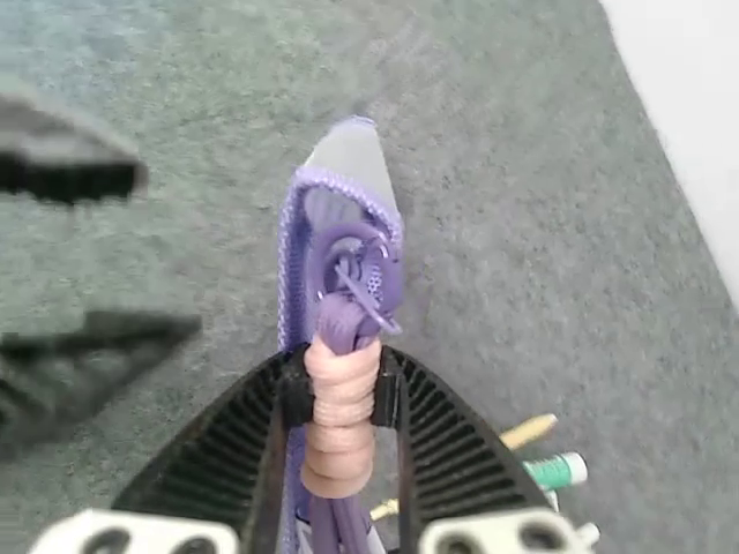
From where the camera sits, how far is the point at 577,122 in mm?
413

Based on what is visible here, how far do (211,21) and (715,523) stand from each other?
498mm

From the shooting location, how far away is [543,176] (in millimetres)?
395

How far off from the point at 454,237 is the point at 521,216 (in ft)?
0.19

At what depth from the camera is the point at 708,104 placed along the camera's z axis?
387mm

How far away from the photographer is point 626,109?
1.409ft

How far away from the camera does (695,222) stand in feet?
1.40

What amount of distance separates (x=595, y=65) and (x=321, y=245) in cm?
39.8

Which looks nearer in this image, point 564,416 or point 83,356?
point 83,356

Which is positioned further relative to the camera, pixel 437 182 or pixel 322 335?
pixel 437 182

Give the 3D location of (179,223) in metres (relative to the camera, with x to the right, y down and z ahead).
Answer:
(-0.122, -0.033, 0.317)

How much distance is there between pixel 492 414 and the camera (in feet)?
1.14

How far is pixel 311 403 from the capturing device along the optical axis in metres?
0.12

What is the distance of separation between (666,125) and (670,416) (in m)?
0.23

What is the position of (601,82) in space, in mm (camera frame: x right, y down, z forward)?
(180, -160, 428)

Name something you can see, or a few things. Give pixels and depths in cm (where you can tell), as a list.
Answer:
- green-capped pen (557,471): 33.7 cm
- purple fabric pouch (337,191)

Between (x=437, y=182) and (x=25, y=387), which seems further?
(x=437, y=182)

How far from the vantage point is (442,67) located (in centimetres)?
38.9
